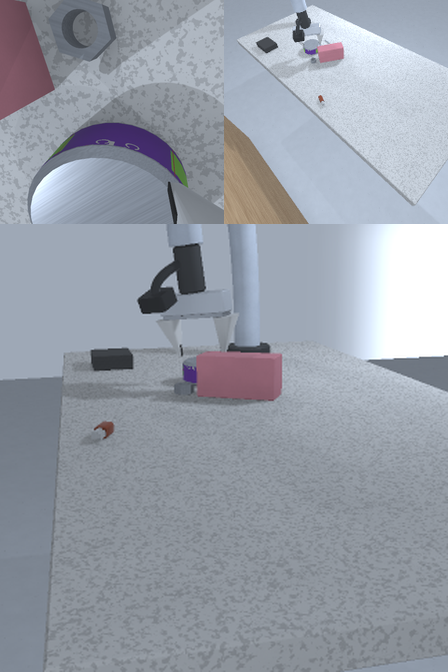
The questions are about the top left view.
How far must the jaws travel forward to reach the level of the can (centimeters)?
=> Approx. 1.1 cm.
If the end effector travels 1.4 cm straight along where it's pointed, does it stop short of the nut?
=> Yes.
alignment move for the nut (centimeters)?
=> Left: 1.0 cm, up: 6.0 cm.
